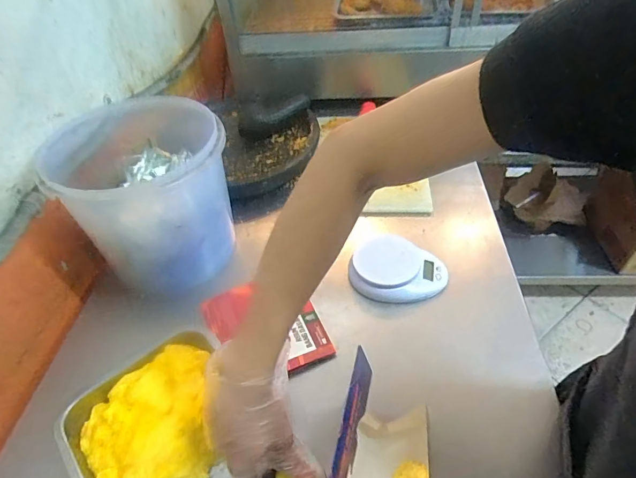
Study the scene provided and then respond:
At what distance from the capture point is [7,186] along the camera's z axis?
1.843ft

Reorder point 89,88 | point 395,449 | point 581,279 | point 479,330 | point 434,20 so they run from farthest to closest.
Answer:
point 581,279 → point 434,20 → point 89,88 → point 479,330 → point 395,449

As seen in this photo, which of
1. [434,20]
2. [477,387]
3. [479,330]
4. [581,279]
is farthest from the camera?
[581,279]

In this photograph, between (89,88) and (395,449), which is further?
(89,88)

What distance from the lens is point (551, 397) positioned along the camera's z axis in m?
0.515

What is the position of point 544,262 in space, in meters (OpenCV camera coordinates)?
(0.869, 0.090, 1.592)

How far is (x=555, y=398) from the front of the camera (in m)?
0.512

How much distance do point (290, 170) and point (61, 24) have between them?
1.427 ft

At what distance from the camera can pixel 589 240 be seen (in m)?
1.585

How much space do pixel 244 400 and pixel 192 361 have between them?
0.184 meters

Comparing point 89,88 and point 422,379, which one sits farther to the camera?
point 89,88

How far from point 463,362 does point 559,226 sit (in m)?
1.306

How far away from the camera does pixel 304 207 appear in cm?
37.4

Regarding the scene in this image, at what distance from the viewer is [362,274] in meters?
0.655

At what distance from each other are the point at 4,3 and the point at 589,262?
1.799 metres

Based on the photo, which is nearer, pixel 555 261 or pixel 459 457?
pixel 459 457

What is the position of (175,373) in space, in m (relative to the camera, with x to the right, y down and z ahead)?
(-0.183, 0.172, 0.532)

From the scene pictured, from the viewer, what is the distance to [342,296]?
25.65 inches

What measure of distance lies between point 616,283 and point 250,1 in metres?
1.580

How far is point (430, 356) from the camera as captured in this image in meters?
0.596

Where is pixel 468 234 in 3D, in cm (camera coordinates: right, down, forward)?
(26.5, -0.8, 73.1)

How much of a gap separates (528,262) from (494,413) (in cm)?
124.4

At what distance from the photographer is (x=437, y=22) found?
3.135 ft
